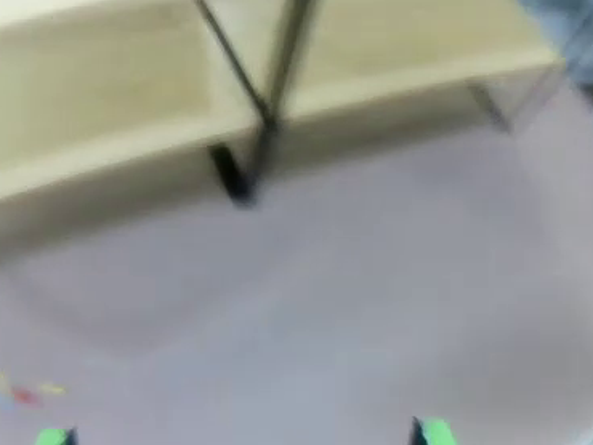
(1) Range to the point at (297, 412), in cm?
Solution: about 57.2 cm
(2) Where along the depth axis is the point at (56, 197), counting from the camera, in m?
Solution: about 0.623 m
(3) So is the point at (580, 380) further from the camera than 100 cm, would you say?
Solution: no
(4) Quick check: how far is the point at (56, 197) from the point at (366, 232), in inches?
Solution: about 14.2 in
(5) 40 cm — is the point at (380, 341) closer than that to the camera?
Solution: no
